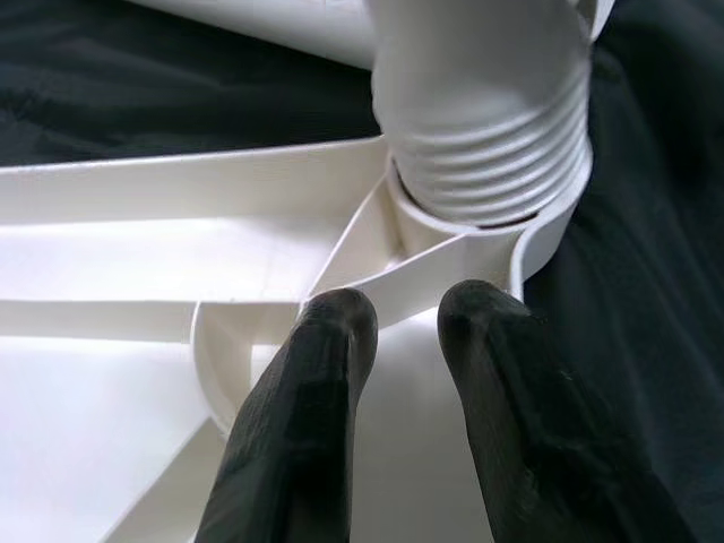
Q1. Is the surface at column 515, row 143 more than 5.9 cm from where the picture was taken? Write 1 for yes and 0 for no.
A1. 1

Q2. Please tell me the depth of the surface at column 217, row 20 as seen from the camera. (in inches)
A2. 9.5 in

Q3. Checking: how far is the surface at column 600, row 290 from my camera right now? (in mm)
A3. 159 mm

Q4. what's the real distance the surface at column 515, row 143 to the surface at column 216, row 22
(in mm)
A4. 207 mm

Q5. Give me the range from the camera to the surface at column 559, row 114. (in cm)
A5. 10.4 cm

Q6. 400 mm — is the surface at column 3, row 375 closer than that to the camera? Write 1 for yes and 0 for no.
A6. 1

